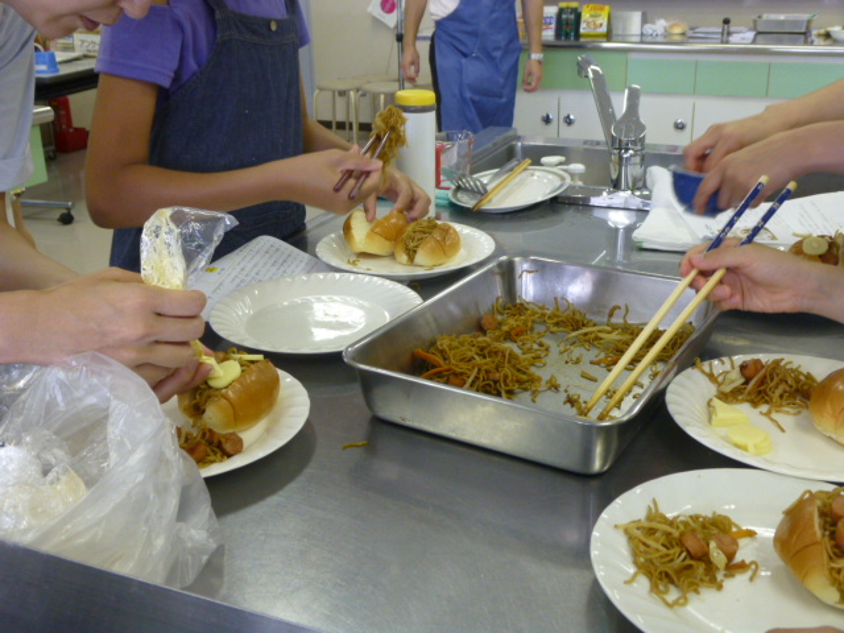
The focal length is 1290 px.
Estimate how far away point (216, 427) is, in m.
1.162
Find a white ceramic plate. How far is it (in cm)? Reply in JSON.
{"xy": [309, 313], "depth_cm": 147.1}
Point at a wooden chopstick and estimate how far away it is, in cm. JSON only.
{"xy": [670, 300], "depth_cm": 126.2}
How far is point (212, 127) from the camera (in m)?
1.644
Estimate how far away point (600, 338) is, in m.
1.374
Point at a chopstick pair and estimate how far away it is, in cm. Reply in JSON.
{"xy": [677, 297], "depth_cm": 126.2}
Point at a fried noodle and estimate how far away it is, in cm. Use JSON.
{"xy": [675, 557], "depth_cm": 100.4}
